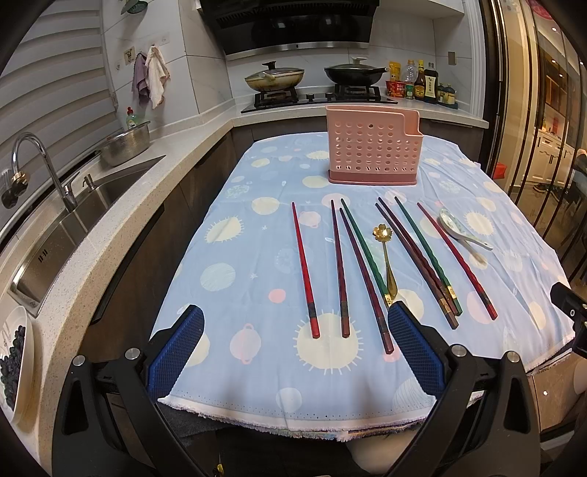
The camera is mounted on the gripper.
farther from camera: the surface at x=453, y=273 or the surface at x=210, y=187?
surface at x=210, y=187
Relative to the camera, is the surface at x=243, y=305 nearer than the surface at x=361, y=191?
Yes
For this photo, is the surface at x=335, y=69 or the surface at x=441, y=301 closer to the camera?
surface at x=441, y=301
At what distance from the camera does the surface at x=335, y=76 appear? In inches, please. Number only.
37.1
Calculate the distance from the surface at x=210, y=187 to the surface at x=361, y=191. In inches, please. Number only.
20.2
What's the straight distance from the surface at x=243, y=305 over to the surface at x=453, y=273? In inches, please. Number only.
10.5
